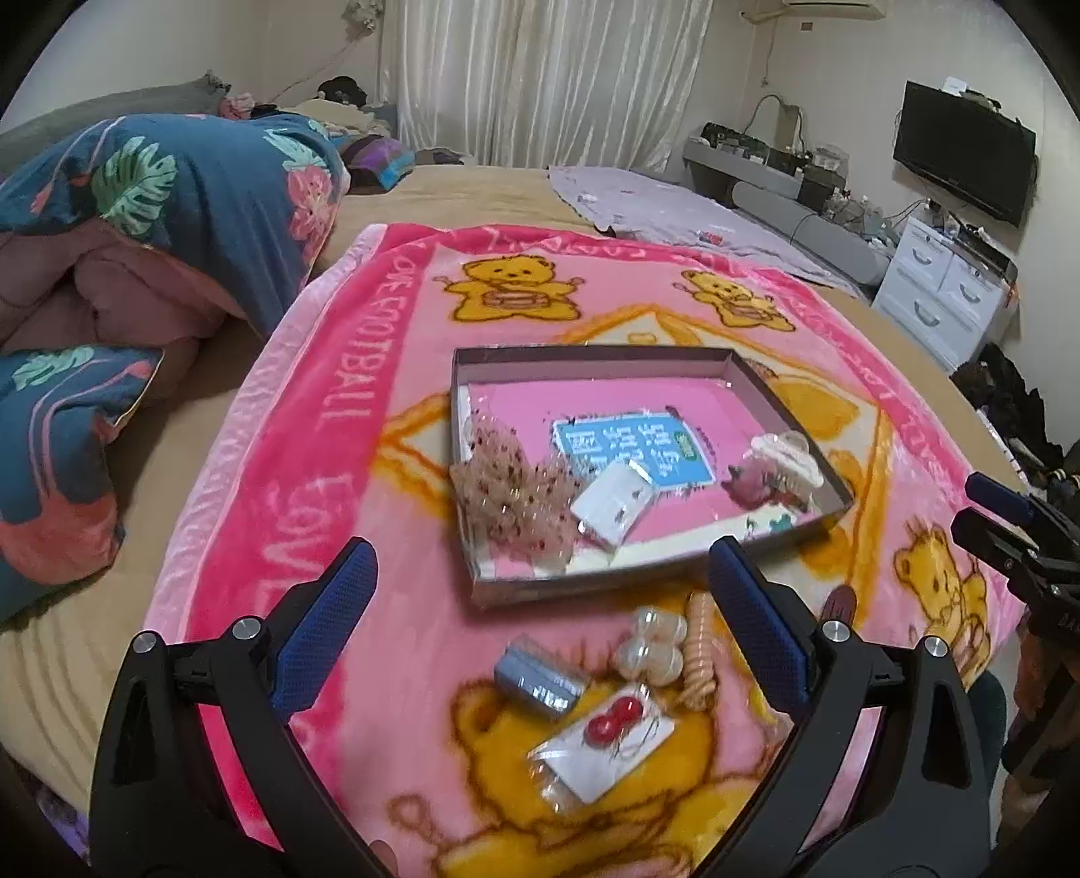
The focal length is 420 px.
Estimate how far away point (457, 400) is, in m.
0.329
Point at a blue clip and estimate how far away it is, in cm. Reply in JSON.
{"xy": [537, 679], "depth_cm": 17.2}
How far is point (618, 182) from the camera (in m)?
1.355
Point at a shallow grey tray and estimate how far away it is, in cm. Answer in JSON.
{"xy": [595, 353], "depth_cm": 39.7}
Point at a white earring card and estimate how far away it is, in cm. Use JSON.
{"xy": [611, 504], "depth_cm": 28.0}
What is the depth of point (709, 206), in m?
1.317
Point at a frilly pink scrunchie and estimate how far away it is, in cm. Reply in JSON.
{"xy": [503, 473], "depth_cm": 27.2}
